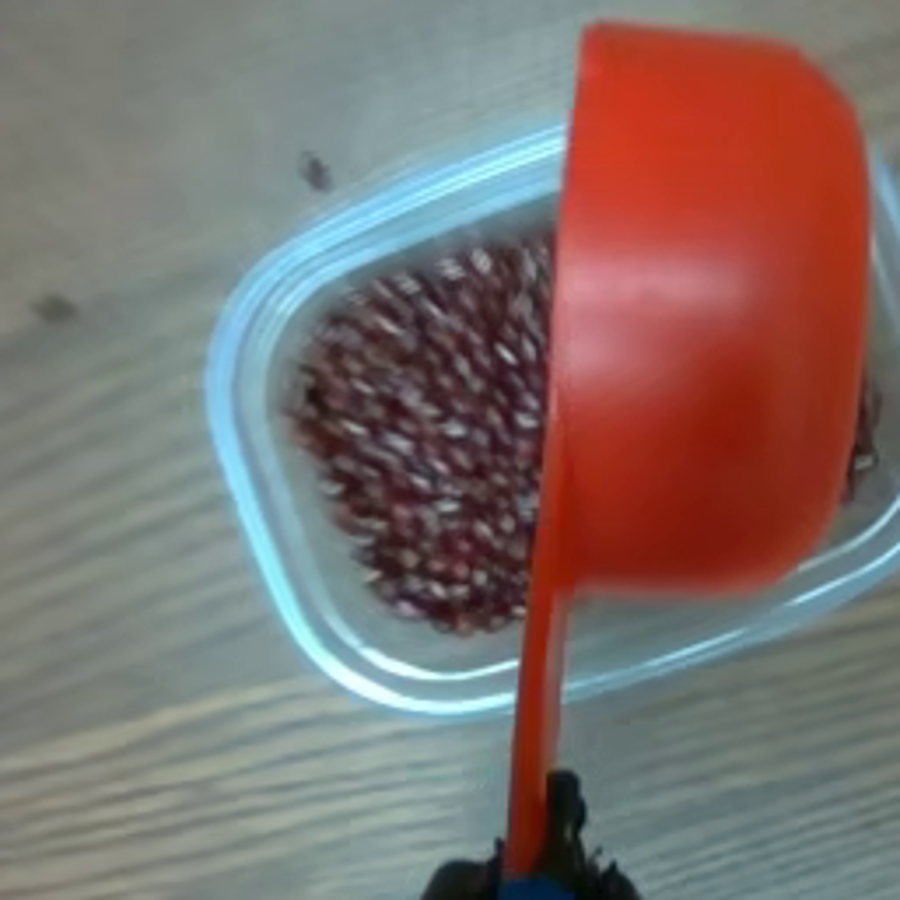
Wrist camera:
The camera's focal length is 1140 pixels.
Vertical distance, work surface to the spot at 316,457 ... 5 centimetres
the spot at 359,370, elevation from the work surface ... 5 centimetres
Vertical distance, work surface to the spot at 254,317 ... 7 centimetres
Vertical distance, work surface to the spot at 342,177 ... 0 centimetres
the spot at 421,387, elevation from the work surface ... 5 centimetres
